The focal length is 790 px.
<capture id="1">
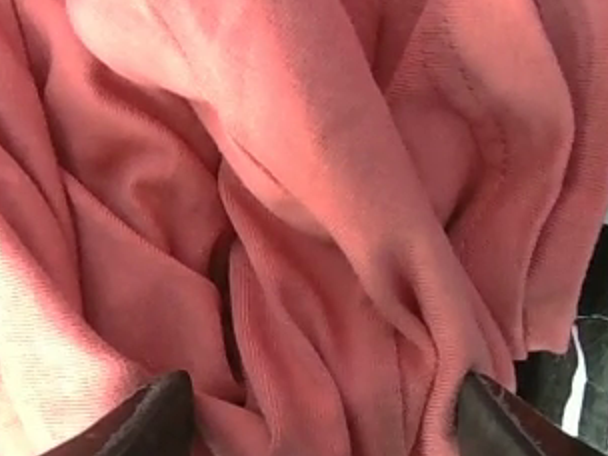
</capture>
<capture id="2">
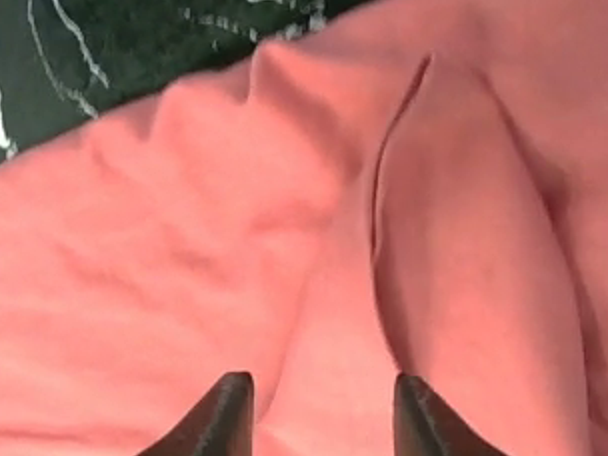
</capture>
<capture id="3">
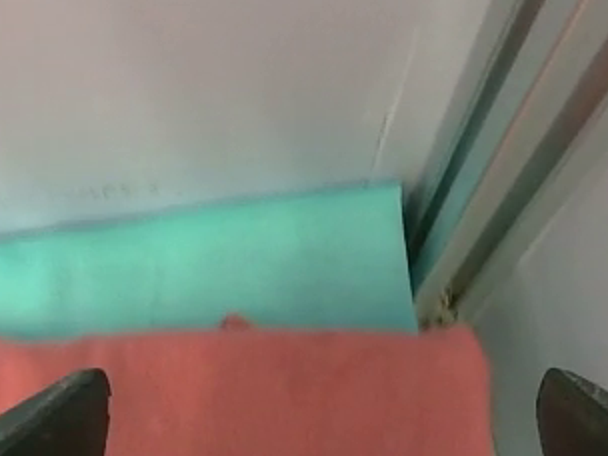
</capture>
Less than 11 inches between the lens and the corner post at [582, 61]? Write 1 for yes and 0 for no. 1
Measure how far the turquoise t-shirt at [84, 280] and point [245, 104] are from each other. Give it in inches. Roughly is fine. The distance is about 3 inches.
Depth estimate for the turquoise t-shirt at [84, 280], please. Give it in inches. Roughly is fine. Roughly 9 inches from the viewpoint.
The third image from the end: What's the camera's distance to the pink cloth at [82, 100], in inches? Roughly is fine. Close to 6 inches.
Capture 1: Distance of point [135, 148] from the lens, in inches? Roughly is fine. Roughly 6 inches.
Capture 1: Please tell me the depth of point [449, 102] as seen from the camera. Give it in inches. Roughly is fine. It's 6 inches away.
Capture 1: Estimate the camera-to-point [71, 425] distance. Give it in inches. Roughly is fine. It's 6 inches away.
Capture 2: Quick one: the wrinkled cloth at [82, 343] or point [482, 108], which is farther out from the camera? The wrinkled cloth at [82, 343] is the more distant one.
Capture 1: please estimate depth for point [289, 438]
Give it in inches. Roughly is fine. 5 inches from the camera.
